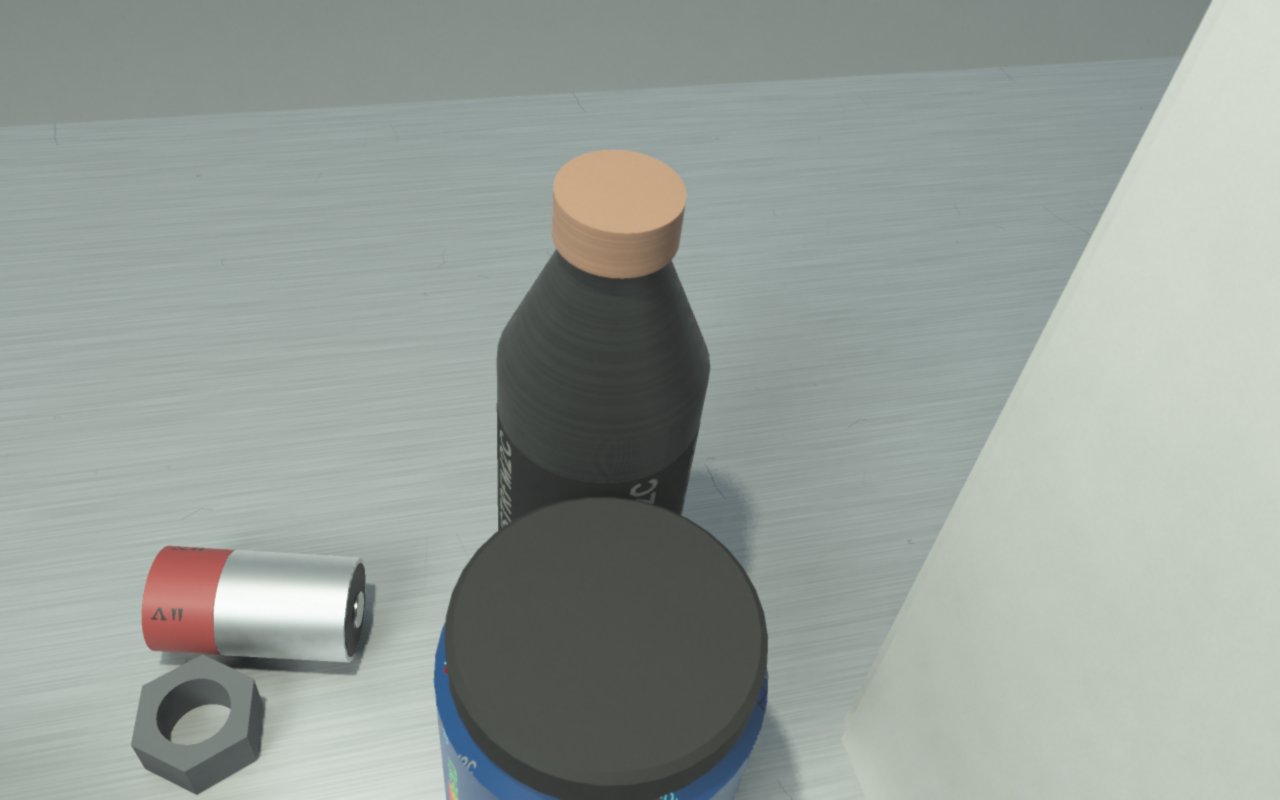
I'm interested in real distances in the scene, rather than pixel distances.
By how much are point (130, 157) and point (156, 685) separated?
0.29 metres

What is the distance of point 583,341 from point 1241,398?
13.8 cm

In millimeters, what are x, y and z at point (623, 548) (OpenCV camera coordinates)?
(-4, 36, 265)

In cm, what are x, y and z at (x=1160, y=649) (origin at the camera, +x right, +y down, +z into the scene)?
(9.5, 4.6, 20.1)

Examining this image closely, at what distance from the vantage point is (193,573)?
1.104ft

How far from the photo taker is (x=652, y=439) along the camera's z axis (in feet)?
0.90

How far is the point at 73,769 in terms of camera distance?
32.7cm

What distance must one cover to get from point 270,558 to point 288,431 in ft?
0.28

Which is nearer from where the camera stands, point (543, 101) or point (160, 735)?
point (160, 735)

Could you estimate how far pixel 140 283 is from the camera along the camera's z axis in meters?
0.46

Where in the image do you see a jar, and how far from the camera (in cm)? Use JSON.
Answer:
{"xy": [600, 660], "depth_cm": 24.5}

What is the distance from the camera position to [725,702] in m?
0.24

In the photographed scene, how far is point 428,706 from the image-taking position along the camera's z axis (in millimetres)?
350

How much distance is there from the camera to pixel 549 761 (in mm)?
229

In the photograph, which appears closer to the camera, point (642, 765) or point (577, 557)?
point (642, 765)

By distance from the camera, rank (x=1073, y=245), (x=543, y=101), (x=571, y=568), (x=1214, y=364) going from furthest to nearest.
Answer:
(x=543, y=101) → (x=1073, y=245) → (x=571, y=568) → (x=1214, y=364)

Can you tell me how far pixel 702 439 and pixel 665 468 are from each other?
14.7 centimetres

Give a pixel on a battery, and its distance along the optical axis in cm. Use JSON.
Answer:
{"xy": [254, 604], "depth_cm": 33.4}

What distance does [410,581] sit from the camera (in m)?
0.38
